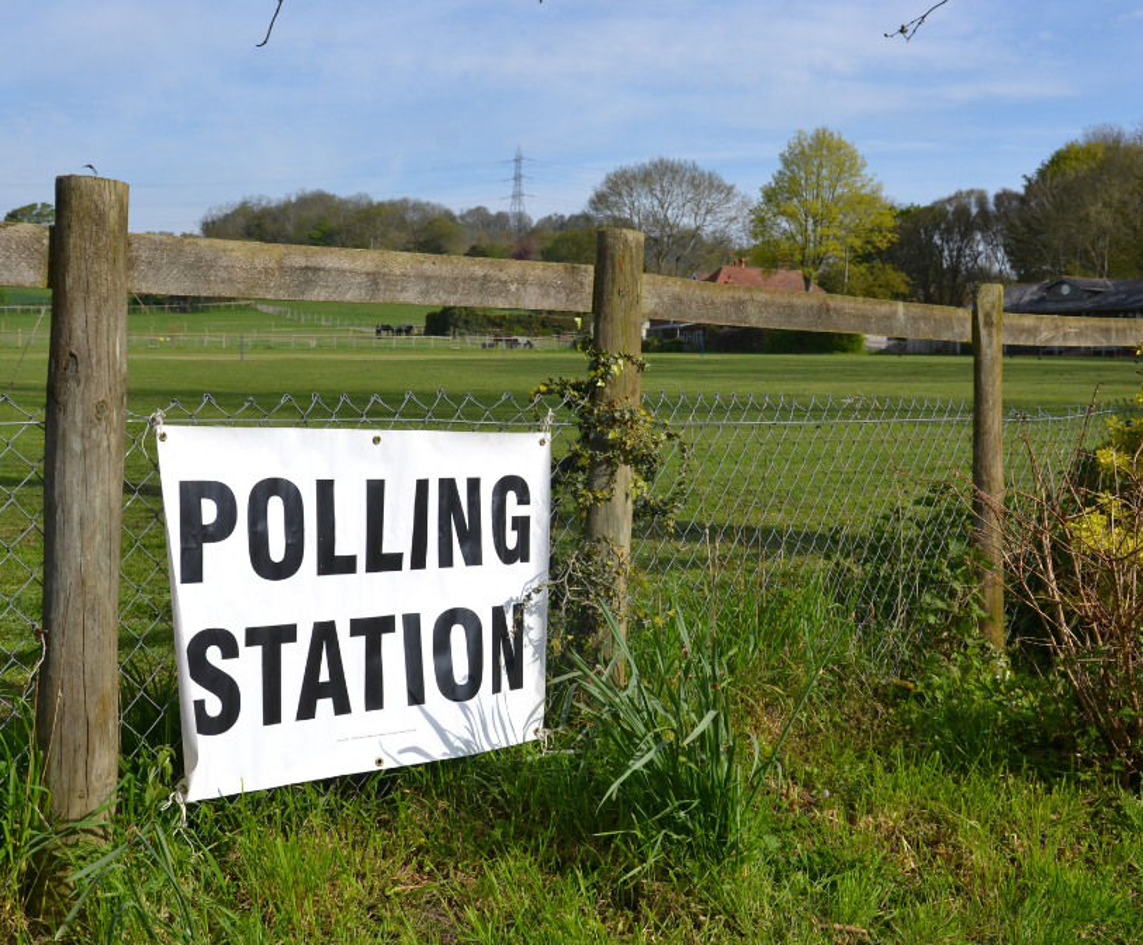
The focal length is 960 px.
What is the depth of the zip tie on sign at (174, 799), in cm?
234.6
